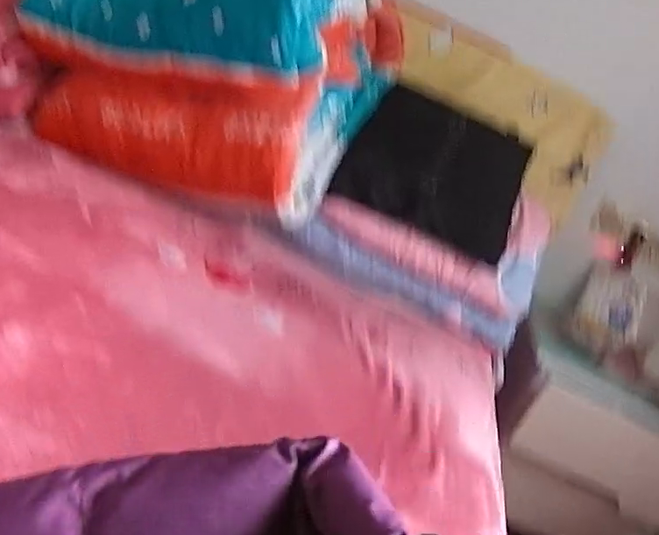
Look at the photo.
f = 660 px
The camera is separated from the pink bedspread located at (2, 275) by 69.4cm.
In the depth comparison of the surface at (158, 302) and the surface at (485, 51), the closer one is the surface at (158, 302).
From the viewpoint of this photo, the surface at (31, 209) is 88.2cm away.
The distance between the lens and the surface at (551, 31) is 144.7cm.
